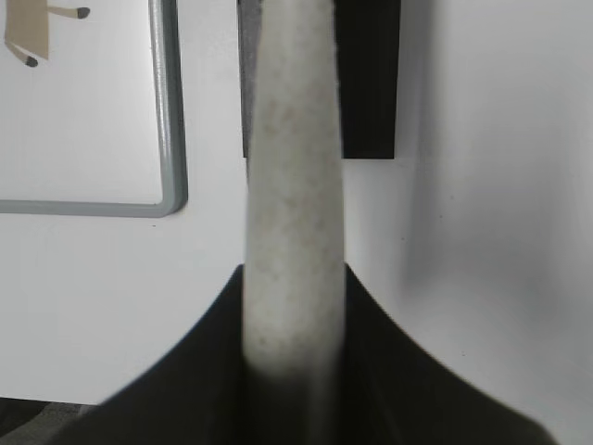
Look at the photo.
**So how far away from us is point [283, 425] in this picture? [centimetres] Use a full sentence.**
The estimated depth of point [283, 425] from the camera is 7.7cm.

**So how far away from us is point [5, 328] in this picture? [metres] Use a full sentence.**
The distance between the lens and point [5, 328] is 0.284m.

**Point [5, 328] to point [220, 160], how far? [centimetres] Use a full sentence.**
Point [220, 160] lies at a distance from point [5, 328] of about 17.8cm.

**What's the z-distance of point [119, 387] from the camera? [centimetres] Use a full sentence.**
Point [119, 387] appears at a camera distance of 28.5cm.

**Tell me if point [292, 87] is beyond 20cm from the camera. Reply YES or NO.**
NO

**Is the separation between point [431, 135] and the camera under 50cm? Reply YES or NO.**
YES

